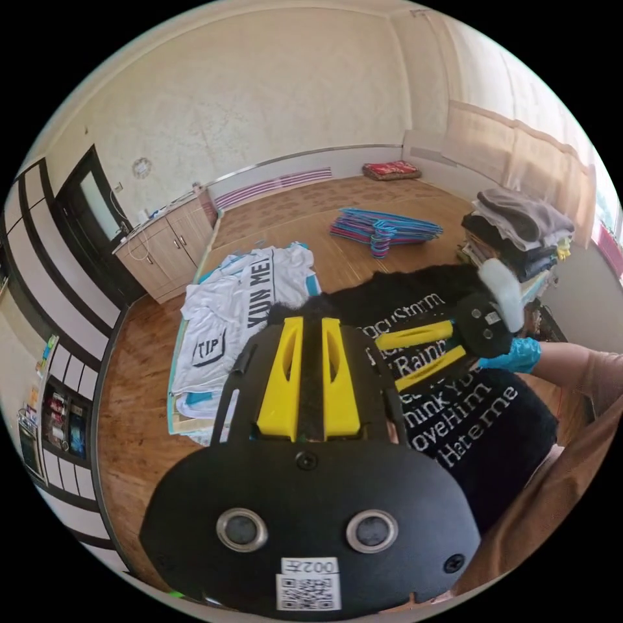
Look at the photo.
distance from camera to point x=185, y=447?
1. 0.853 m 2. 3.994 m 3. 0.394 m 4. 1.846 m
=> 1.
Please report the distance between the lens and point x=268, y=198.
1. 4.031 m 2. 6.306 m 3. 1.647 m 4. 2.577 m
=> 3.
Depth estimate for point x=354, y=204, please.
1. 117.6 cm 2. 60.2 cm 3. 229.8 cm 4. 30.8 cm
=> 1.
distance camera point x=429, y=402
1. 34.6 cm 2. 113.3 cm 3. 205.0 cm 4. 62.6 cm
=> 1.
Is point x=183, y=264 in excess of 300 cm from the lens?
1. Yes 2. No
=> 2.
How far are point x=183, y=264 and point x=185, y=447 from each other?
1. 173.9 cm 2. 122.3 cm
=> 1.
